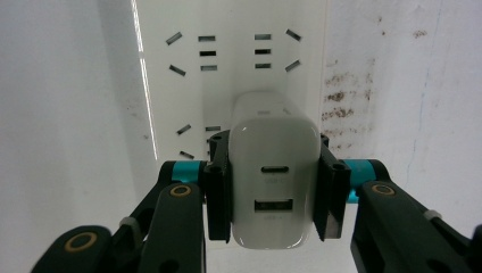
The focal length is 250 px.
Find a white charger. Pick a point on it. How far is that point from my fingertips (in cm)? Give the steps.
Where the fingertips would meet: pixel (260, 150), depth: about 11.2 cm
White charger: pixel (275, 142), depth: about 7.9 cm
Forward = object depth - fingertip depth = 7.9 - 11.2 = -3.3 cm
Right of the fingertips: about 0.2 cm
Down from the fingertips: about -0.4 cm
Straight-line distance = sqrt(forward^2 + right^2 + down^2) = sqrt((-3.3)^2 + 0.2^2 + (-0.4)^2) = 3.3 cm
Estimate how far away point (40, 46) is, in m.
0.130
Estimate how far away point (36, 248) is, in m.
0.169
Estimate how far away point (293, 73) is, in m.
0.119
